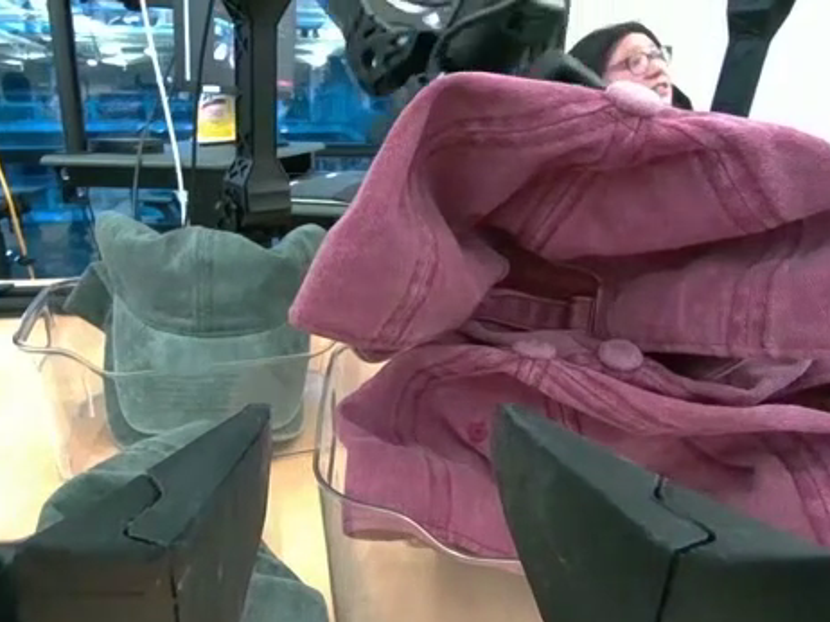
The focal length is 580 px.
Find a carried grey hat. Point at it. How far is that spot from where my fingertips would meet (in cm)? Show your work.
Where the fingertips would meet: pixel (387, 431), depth ≈ 11.0 cm
Carried grey hat: pixel (207, 351), depth ≈ 42.7 cm
Forward = object depth − fingertip depth = 42.7 − 11.0 = 31.7 cm
Right of the fingertips ≈ -10.3 cm
Down from the fingertips ≈ -0.3 cm
Total distance = √(forward² + right² + down²) = √(31.7² + (-10.3)² + (-0.3)²) = 33.3 cm
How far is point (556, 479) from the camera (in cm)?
8.2
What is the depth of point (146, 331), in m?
0.432
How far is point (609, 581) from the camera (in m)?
0.070
